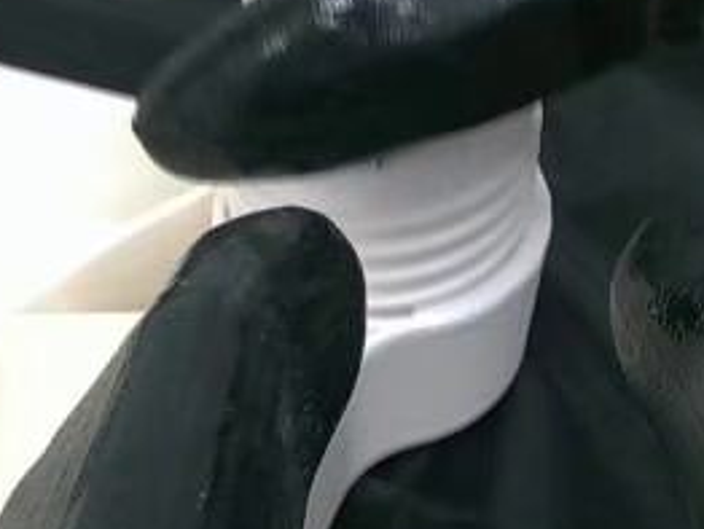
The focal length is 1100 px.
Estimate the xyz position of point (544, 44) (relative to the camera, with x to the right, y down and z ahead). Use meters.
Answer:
(0.020, -0.023, 0.112)

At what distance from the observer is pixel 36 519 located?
65 mm

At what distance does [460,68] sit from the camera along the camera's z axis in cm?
11.1

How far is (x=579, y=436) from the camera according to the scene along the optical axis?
18.3 centimetres

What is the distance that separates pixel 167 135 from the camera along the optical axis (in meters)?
0.13

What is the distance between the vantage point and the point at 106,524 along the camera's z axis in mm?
61

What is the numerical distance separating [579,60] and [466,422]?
84mm

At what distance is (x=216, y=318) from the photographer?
7.6 cm

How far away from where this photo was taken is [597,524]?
0.17m

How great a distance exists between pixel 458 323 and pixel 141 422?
10.0 centimetres

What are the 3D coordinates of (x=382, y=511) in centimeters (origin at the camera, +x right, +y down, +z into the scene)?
(0.5, 3.9, 17.6)

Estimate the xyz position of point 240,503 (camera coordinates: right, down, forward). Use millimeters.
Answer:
(-6, 13, 64)

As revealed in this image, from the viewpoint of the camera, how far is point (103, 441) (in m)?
0.07

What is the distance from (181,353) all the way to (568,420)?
12.5cm

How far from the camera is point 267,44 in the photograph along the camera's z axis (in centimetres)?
11.4
